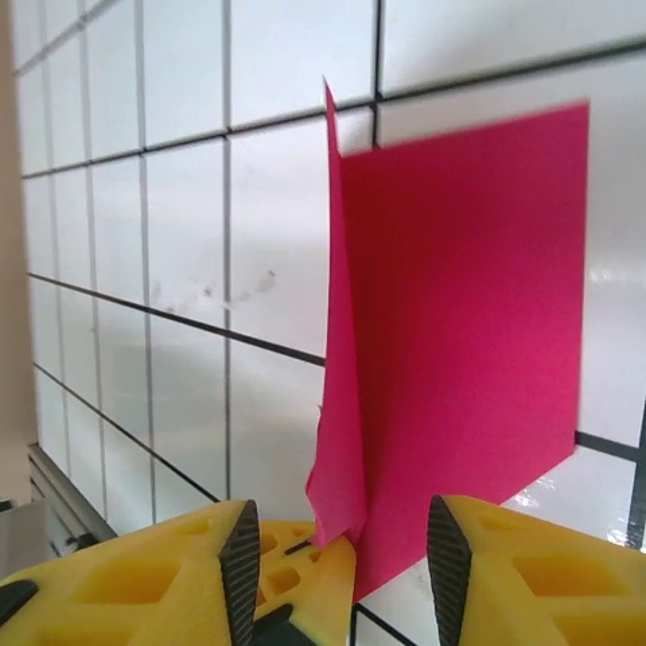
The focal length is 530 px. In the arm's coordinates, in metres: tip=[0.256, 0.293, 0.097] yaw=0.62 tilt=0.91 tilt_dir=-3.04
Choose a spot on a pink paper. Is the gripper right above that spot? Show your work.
Pink paper: at (467, 323)
Where the gripper would land: (567, 434)
Gap right in the picture ≈ -0.032 m
Gap up in the picture ≈ 0.030 m
Picture right, in the arm's axes = (cos(yaw), sin(yaw)) = (cos(0.62), sin(0.62)) = (0.814, 0.581)
Picture up, in the arm's axes = (-sin(yaw), cos(yaw)) = (-0.581, 0.814)
Move = gap right × picture right + gap up × picture up = -0.032 × (0.814, 0.581) + 0.030 × (-0.581, 0.814) = (-0.043, 0.006) m
Target = tip + move = (0.256, 0.293) + (-0.043, 0.006) = (0.213, 0.299) m
Length of the move = √((-0.043)² + 0.006²) = 0.043 m
Lined up (within 0.02 m)? 0.043 ≥ 0.02, so no
